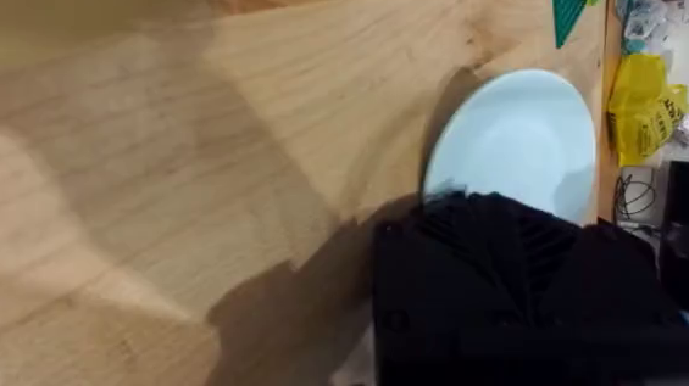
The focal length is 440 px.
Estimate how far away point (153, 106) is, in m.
0.096
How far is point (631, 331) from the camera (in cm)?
11.0
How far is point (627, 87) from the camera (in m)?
1.569
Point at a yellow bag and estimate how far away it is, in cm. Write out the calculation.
Pixel: (648, 104)
Opposite edges: (644, 55), (651, 153)
Apparent span = √((651 − 644)² + (153 − 55)²) = 98 px
Physical span ≈ 35.4 cm
Depth = focal length × physical span / apparent span = 440 × 35.4 / 98 = 158.9 cm
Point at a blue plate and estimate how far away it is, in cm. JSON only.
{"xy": [515, 149], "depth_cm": 20.5}
